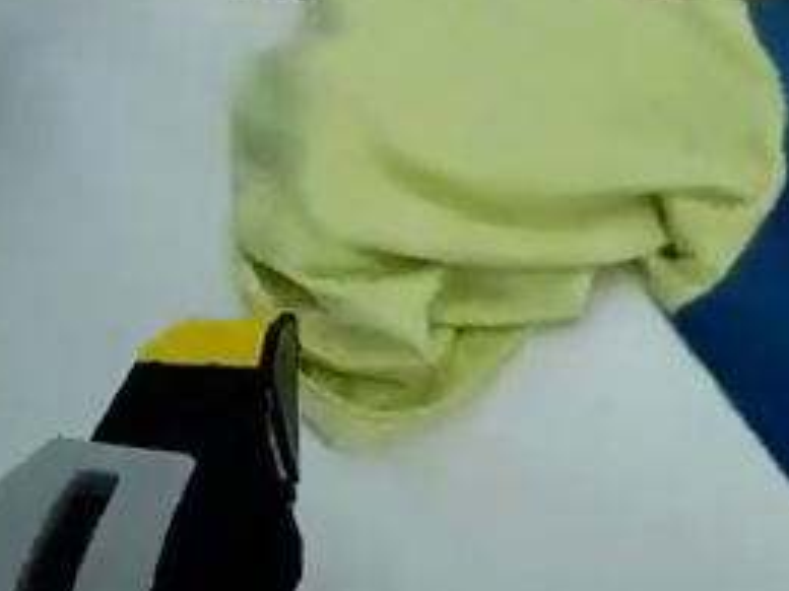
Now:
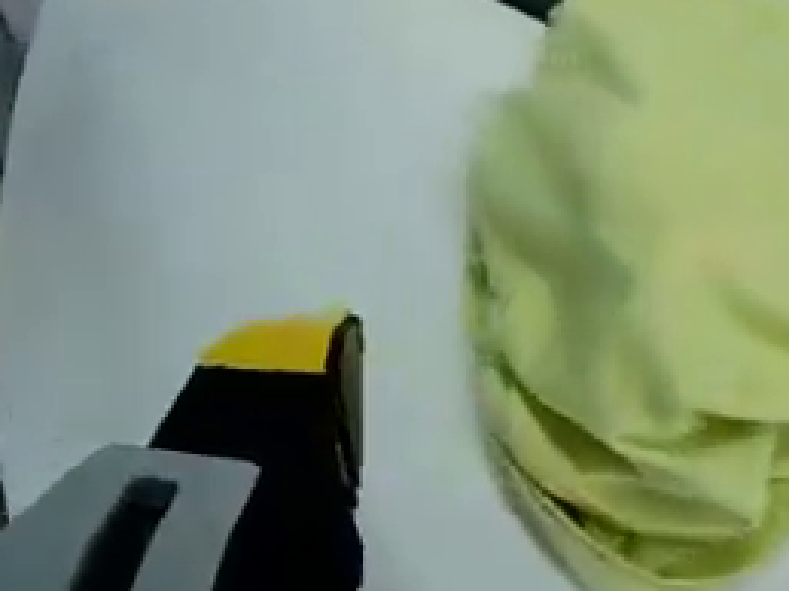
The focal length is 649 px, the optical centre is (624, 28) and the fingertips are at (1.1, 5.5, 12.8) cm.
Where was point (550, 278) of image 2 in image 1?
[273, 175]
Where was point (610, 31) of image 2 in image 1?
out of view
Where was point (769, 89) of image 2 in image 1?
[482, 19]
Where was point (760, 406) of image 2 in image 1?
[430, 251]
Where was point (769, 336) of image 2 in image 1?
[453, 205]
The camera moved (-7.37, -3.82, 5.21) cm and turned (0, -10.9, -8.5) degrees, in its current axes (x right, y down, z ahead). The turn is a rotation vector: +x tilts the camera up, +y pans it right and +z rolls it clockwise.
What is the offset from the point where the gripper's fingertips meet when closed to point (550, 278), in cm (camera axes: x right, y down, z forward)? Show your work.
In image 1: (273, 175)
Lens distortion: significant, but it mostly cancels in the depth
Without the rotation = (273, 175) rotated by (0, 10.9, 8.5) degrees = (403, 123)
Disparity in y = 123 − 278 = -155 px
Pixels from centre = 123 − 28 = 95 px
Depth = (focal length × move down − pixels from centre × move ahead) / disparity = (649 × (-3.82) − 95 × 5.21) / (-155) = (-2479.18 − 494.95) / (-155) = -2974.13 / (-155) = 19.2 cm
Right of the camera ≈ -2.3 cm
Down from the camera ≈ 7.9 cm
Offset = (right, down, depth) − fingertips = (-2.3, 7.9, 19.2) − (1.1, 5.5, 12.8) = (-3.4, 2.4, 6.4) cm
Is that point where the fingertips would close? no
